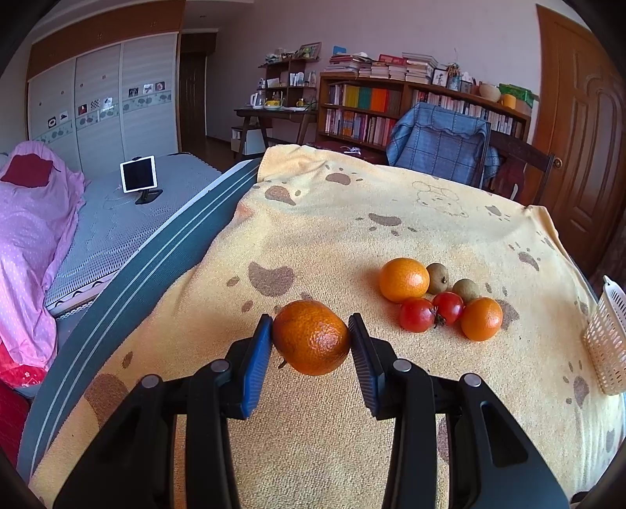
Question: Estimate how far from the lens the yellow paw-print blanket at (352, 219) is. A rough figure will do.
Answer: Approximately 28 centimeters.

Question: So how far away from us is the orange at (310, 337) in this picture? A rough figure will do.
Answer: It's roughly 10 centimeters from the lens.

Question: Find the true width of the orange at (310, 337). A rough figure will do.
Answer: About 4 centimeters.

